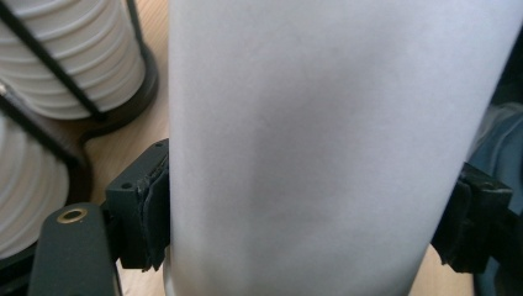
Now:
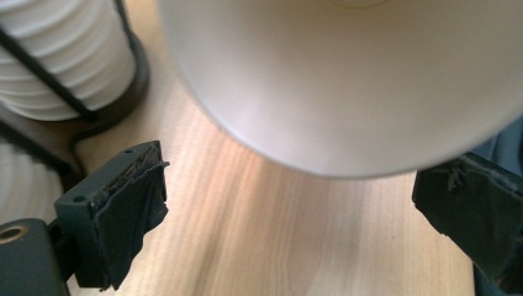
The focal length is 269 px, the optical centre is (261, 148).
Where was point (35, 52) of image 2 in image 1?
[55, 54]
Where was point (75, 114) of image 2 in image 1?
[87, 113]
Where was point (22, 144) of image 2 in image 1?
[36, 135]
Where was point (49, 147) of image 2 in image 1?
[61, 143]
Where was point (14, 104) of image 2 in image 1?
[33, 101]
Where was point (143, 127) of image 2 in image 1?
[148, 130]
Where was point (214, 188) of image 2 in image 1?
hidden
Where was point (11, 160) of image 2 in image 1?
[24, 148]
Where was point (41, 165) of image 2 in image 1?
[51, 157]
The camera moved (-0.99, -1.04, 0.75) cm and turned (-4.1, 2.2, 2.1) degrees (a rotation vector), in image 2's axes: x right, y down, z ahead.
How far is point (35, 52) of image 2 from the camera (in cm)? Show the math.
Same point in image 1: (55, 54)
Lens distortion: small
Without the rotation = (55, 54) rotated by (4.1, -2.2, -2.1) degrees = (28, 37)
Shift in y = 37 − 52 = -15 px
Pixels from centre = 37 − 148 = -111 px
Depth = (focal length × move down − pixels from centre × move ahead) / shift = (269 × (-1.04) − (-111) × 0.75) / (-15) = (-279.76 − (-83.25)) / (-15) = -196.51 / (-15) = 13.1 cm
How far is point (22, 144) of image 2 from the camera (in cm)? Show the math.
Same point in image 1: (36, 135)
Lens distortion: small
Without the rotation = (36, 135) rotated by (4.1, -2.2, -2.1) degrees = (16, 124)
Shift in y = 124 − 144 = -20 px
Pixels from centre = 124 − 148 = -24 px
Depth = (focal length × move down − pixels from centre × move ahead) / shift = (269 × (-1.04) − (-24) × 0.75) / (-20) = (-279.76 − (-18)) / (-20) = -261.76 / (-20) = 13.1 cm
